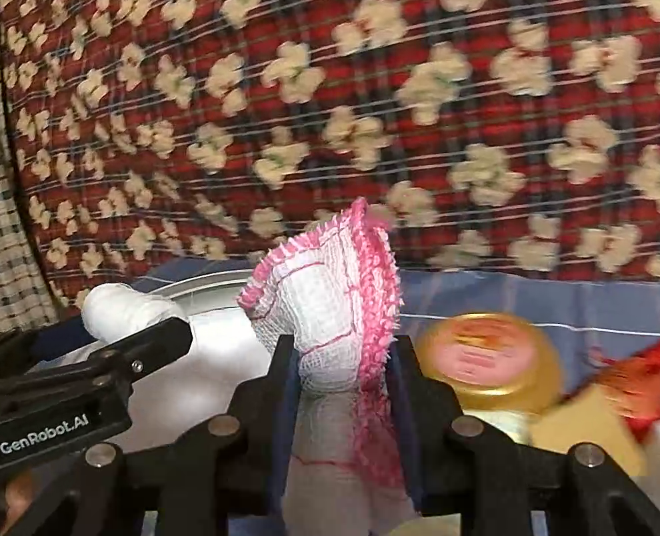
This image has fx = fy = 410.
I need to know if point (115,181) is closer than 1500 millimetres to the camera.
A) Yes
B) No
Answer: A) Yes
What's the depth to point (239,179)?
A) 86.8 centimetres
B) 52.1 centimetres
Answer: B) 52.1 centimetres
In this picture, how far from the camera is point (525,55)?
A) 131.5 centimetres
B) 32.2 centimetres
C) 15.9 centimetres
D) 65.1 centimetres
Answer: B) 32.2 centimetres
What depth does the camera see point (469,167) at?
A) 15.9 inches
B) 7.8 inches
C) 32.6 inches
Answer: A) 15.9 inches
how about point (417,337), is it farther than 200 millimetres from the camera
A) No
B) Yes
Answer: B) Yes
